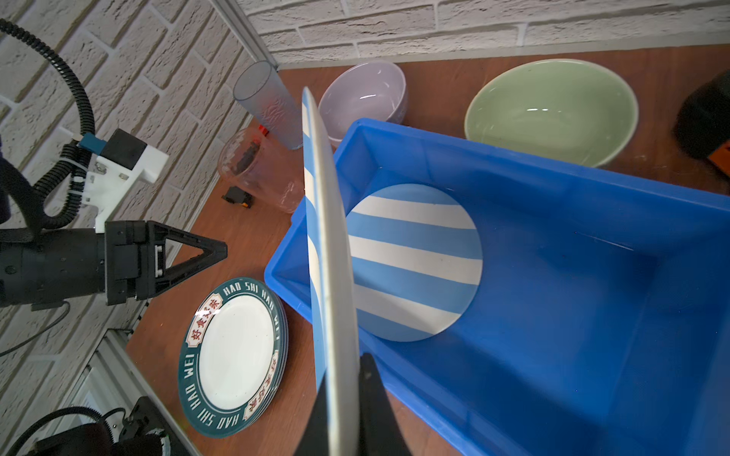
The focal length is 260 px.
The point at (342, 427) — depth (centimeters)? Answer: 6.2 cm.
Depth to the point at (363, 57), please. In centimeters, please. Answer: Somewhere near 58.5 cm.
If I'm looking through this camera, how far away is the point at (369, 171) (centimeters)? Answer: 40.4 cm from the camera.
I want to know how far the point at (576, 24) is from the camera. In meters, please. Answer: Around 0.375 m.
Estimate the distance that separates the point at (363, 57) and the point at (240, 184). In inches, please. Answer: Straight line: 16.4 in.
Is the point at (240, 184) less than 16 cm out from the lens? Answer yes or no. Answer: no
